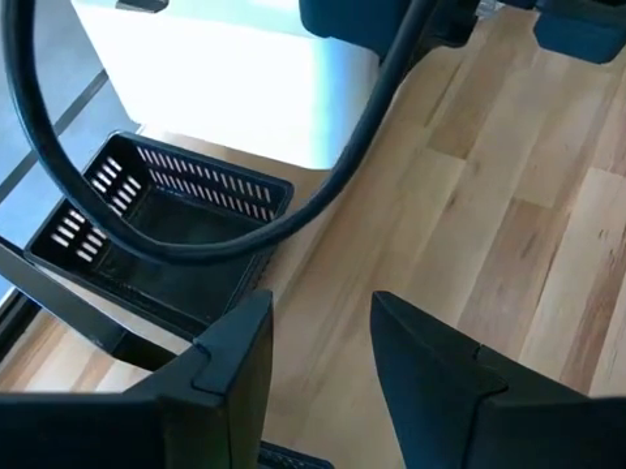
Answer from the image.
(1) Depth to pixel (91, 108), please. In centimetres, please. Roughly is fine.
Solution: 175 centimetres
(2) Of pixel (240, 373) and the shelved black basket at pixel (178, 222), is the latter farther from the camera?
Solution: yep
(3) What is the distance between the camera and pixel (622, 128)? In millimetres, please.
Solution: 361 millimetres
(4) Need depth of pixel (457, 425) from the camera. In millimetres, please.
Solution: 65 millimetres
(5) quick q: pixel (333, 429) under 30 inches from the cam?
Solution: yep
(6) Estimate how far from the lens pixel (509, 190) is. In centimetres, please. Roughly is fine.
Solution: 35 centimetres
